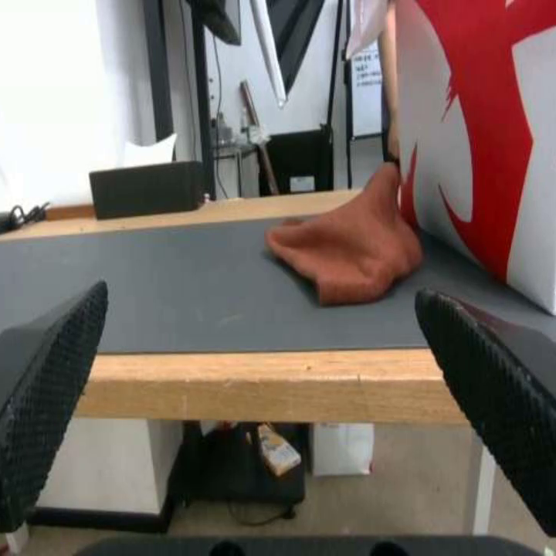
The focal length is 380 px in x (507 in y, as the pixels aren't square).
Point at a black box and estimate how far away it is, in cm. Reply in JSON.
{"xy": [161, 188], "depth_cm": 79.9}
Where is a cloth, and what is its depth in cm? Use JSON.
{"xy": [357, 248], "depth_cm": 30.7}
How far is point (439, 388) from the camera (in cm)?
19.1
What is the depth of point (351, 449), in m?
1.199
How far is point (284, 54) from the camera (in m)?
1.340
